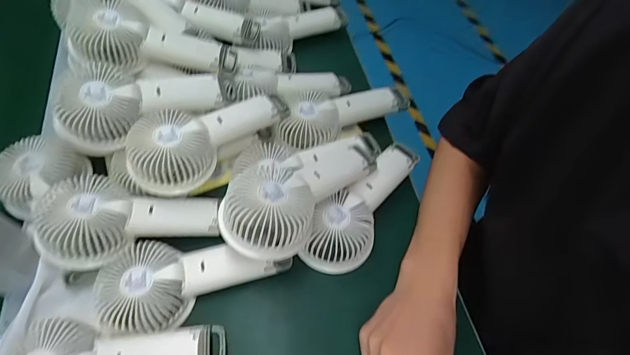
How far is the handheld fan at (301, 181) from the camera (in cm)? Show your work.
Endpoints: (366, 133), (251, 258)
Physical size ≈ 18.1 cm
Apparent size = √((366 - 251)² + (258 - 133)²) = 170 px
Focal length ≈ 360 px
Distance = focal length · physical size / apparent size = 360 · 18.1 / 170 = 38.3 cm
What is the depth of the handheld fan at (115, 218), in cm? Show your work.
Endpoints: (25, 224), (217, 224)
Physical size ≈ 19.6 cm
Apparent size = 217 - 25 = 192 px
Distance = focal length · physical size / apparent size = 360 · 19.6 / 192 = 36.8 cm
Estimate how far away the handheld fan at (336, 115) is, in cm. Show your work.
Endpoints: (272, 131), (398, 91)
Physical size ≈ 16.9 cm
Apparent size = √((398 - 272)² + (131 - 91)²) = 132 px
Distance = focal length · physical size / apparent size = 360 · 16.9 / 132 = 46.1 cm
